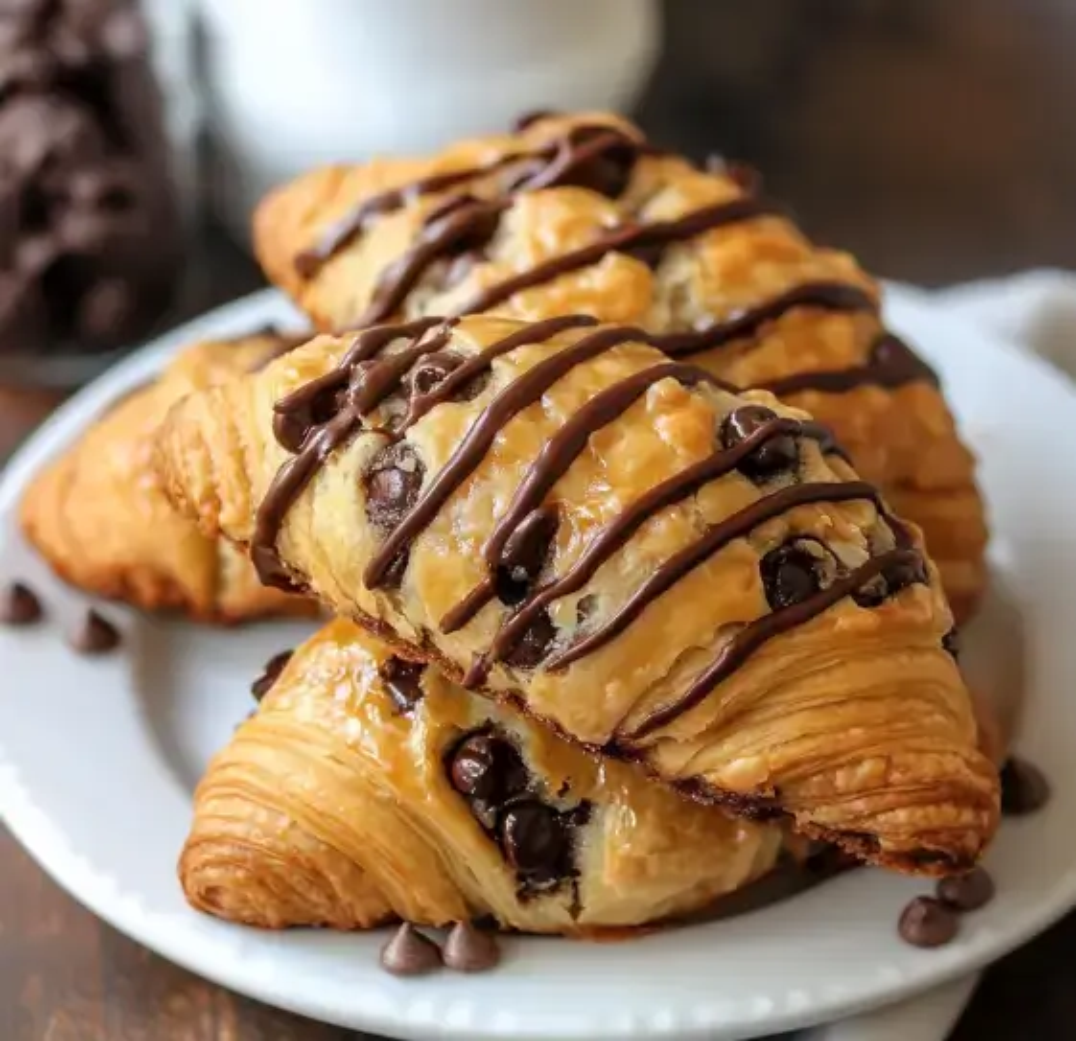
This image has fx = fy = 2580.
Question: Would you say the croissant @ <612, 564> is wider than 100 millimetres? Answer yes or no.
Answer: no

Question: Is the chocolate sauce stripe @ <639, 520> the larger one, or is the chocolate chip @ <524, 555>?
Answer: the chocolate sauce stripe

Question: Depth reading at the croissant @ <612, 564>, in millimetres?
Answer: 363 millimetres

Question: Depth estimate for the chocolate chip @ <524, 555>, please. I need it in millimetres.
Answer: 365 millimetres

